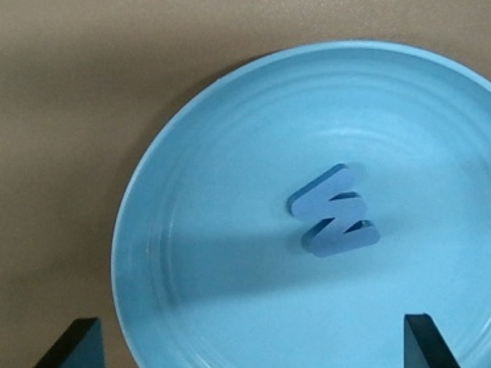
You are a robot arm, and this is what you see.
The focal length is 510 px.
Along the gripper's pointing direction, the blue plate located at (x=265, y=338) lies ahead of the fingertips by 74 millimeters.
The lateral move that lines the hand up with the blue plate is 1 millimeter right.
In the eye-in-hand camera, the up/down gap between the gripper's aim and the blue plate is 45 millimeters down.
